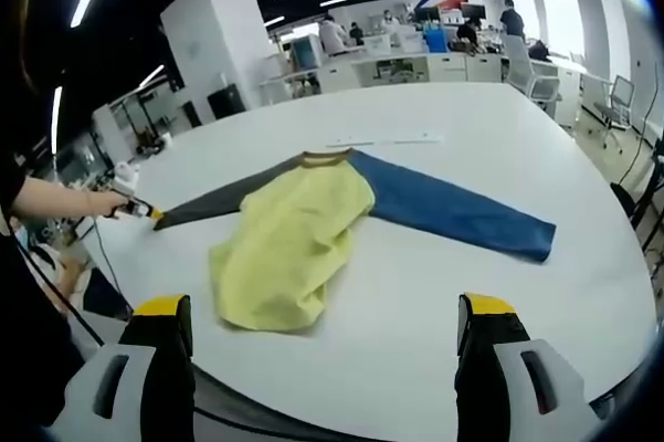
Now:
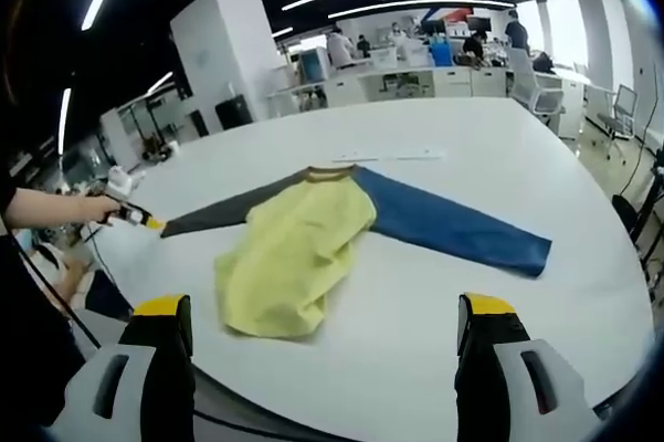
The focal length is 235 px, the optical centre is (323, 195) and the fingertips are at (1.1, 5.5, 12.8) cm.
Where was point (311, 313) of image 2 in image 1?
[311, 304]
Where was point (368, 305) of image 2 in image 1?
[369, 294]
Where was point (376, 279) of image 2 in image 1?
[376, 265]
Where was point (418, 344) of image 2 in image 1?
[421, 334]
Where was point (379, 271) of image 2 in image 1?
[380, 257]
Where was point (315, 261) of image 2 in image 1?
[312, 248]
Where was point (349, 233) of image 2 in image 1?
[347, 219]
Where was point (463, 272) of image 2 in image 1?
[466, 257]
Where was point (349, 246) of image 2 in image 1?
[348, 233]
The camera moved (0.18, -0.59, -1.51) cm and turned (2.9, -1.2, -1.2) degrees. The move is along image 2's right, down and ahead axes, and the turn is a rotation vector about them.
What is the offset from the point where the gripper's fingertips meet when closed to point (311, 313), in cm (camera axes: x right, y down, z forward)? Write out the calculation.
In image 1: (311, 304)
Lens distortion: small
With the camera's turn undone = (311, 304) rotated by (-2.9, 1.2, 1.2) degrees = (313, 318)
Disparity in y = 318 - 313 = 5 px, too small to triangulate
Estimated depth ~ 26.4 cm
Right of the camera ~ -1.4 cm
Down from the camera ~ 14.6 cm
Offset = (right, down, depth) - fingertips = (-1.4, 14.6, 26.4) - (1.1, 5.5, 12.8) = (-2.5, 9.1, 13.6) cm
Would the fingertips close on that exact spot? no
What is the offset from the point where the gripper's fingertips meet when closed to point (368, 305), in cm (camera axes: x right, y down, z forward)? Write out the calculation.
In image 1: (369, 294)
Lens distortion: small
With the camera's turn undone = (369, 294) rotated by (-2.9, 1.2, 1.2) degrees = (373, 310)
Disparity in x = 373 - 368 = 5 px, too small to triangulate
Estimated depth ~ 27.7 cm
Right of the camera ~ 5.9 cm
Down from the camera ~ 14.3 cm
Offset = (right, down, depth) - fingertips = (5.9, 14.3, 27.7) - (1.1, 5.5, 12.8) = (4.8, 8.8, 14.9) cm
Would the fingertips close on that exact spot? no
